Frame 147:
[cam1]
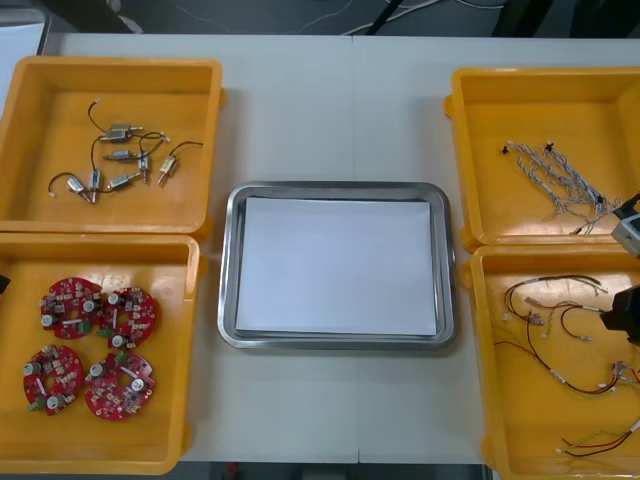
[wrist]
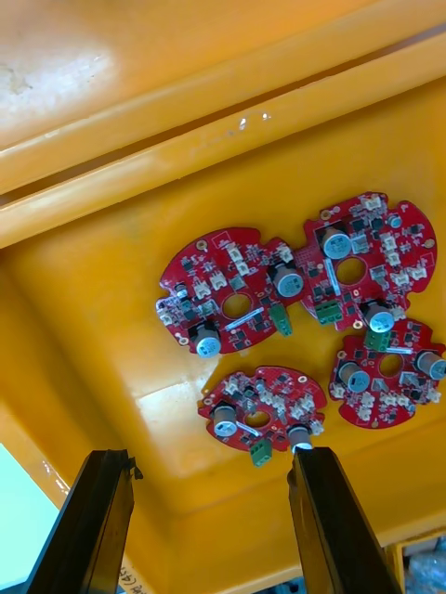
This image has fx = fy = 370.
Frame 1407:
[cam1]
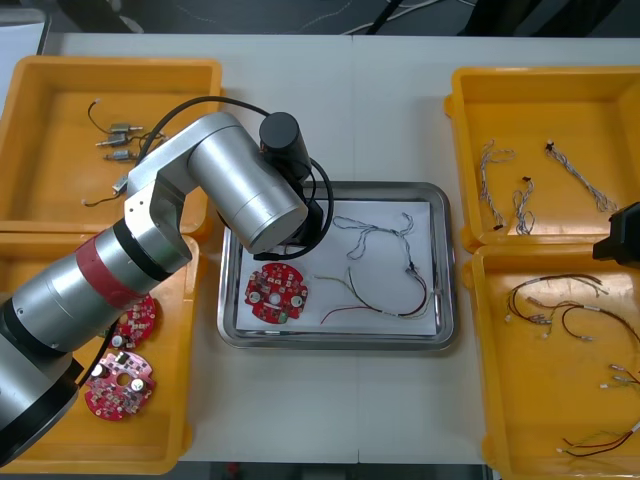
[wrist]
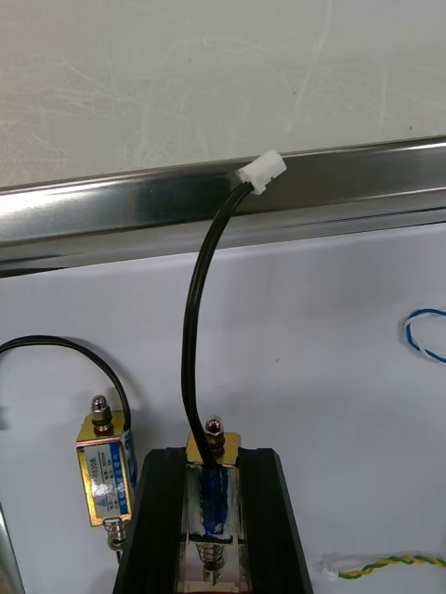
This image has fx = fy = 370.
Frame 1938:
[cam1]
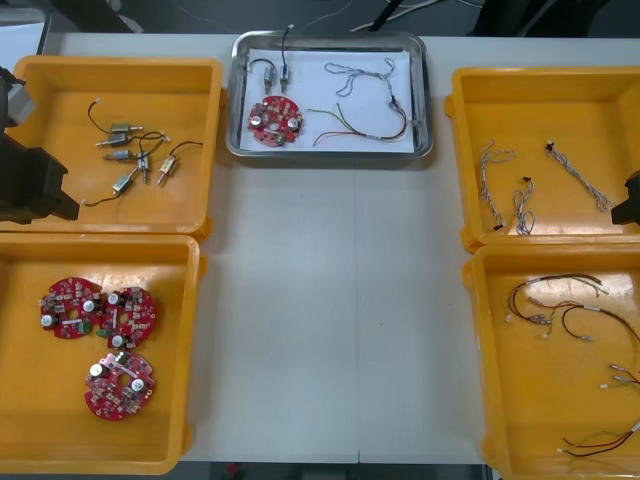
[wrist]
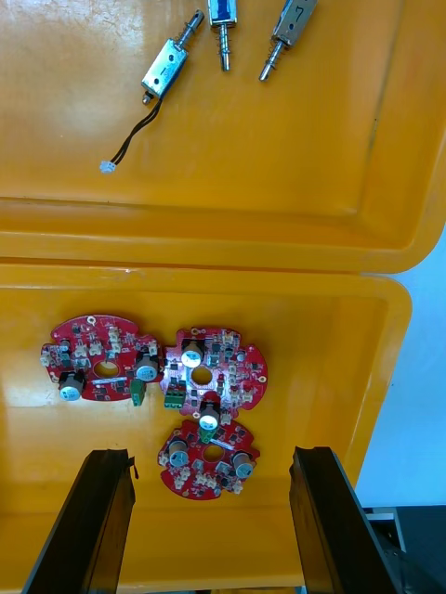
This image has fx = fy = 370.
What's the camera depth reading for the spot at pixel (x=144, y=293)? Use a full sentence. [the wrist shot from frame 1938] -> In camera coordinates, the spot at pixel (x=144, y=293) has a depth of 275 mm.
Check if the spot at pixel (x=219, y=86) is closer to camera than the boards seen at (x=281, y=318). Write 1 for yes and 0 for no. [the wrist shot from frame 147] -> 1
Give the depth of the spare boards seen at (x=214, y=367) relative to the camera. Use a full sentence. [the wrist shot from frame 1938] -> Looking through the camera, the spare boards seen at (x=214, y=367) are about 297 mm away.
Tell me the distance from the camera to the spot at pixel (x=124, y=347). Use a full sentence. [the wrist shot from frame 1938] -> In camera coordinates, the spot at pixel (x=124, y=347) has a depth of 279 mm.
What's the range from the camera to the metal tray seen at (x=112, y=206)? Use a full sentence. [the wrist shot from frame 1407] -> The distance between the camera and the metal tray seen at (x=112, y=206) comes out to 77 mm.
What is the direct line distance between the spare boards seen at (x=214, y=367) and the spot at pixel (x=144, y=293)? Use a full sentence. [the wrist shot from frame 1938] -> The spot at pixel (x=144, y=293) lies at a distance from the spare boards seen at (x=214, y=367) of about 82 mm.
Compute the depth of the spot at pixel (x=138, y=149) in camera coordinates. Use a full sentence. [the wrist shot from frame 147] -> The spot at pixel (x=138, y=149) sits 141 mm from the camera.
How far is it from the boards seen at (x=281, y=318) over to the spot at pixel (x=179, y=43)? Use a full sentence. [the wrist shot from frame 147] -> The distance of the boards seen at (x=281, y=318) from the spot at pixel (x=179, y=43) is about 164 mm.
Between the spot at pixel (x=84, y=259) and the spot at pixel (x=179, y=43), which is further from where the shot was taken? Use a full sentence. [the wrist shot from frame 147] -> Of the two, the spot at pixel (x=179, y=43) and the spot at pixel (x=84, y=259), the farther is the spot at pixel (x=84, y=259).
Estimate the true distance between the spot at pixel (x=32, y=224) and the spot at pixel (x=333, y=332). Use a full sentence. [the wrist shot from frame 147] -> The spot at pixel (x=333, y=332) lies at a distance from the spot at pixel (x=32, y=224) of about 203 mm.
